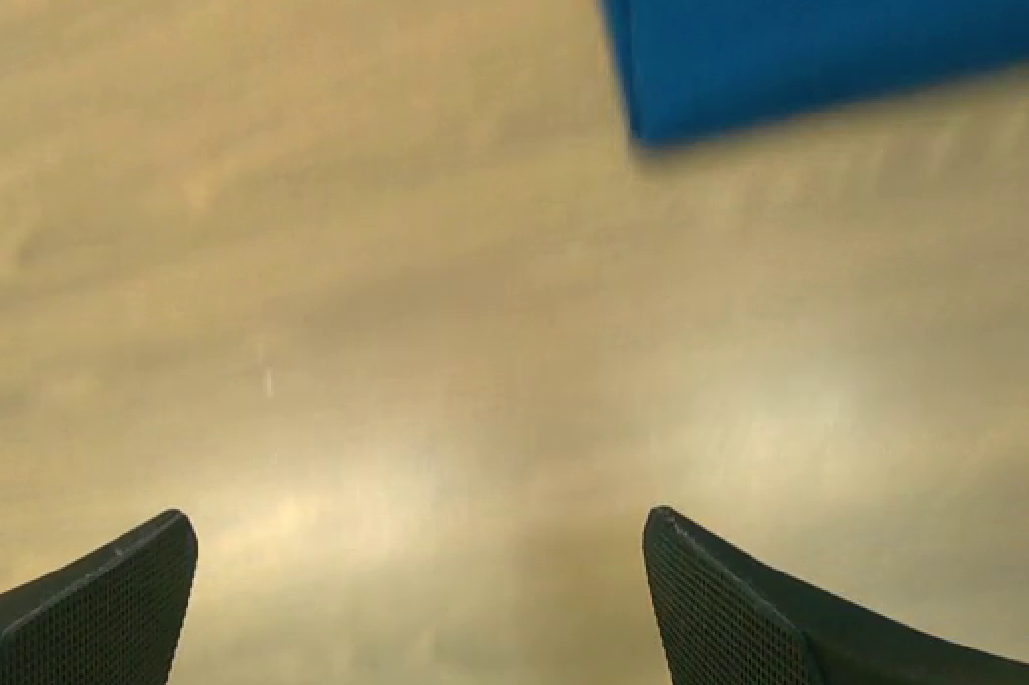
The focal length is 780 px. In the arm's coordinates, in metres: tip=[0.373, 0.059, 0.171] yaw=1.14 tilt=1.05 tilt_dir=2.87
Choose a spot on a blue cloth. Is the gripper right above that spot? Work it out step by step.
Blue cloth: at (731, 38)
Going straight down, the gripper lands at: (539, 537)
Offset right in the image ~ 0.078 m
Offset up in the image ~ 0.169 m
Image right, in the arm's axes = (cos(yaw), sin(yaw)) = (cos(1.14), sin(1.14)) = (0.418, 0.909)
Image up, in the arm's axes = (-sin(yaw), cos(yaw)) = (-0.909, 0.418)
Move = offset right * image right + offset up * image up = 0.078 * (0.418, 0.909) + 0.169 * (-0.909, 0.418) = (-0.121, 0.142) m
Target = tip + move = (0.373, 0.059) + (-0.121, 0.142) = (0.252, 0.201) m
Distance to move = sqrt((-0.121)**2 + 0.142**2) = 0.187 m
Lined up (within 0.02 m)? 0.187 >= 0.02, so no
